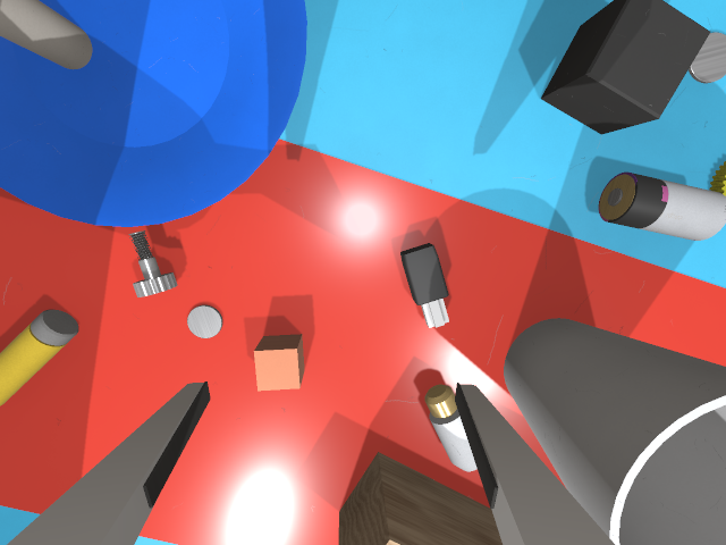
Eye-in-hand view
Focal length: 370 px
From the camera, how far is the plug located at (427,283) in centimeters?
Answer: That's 19.4 cm.
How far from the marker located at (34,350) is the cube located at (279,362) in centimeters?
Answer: approx 12.2 cm
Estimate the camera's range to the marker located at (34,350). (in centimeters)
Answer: Depth: 18.6 cm.
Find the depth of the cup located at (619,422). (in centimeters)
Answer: Close to 12.2 cm.
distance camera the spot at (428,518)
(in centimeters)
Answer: That's 19.4 cm.
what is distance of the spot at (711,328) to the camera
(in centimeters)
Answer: Somewhere near 22.1 cm.
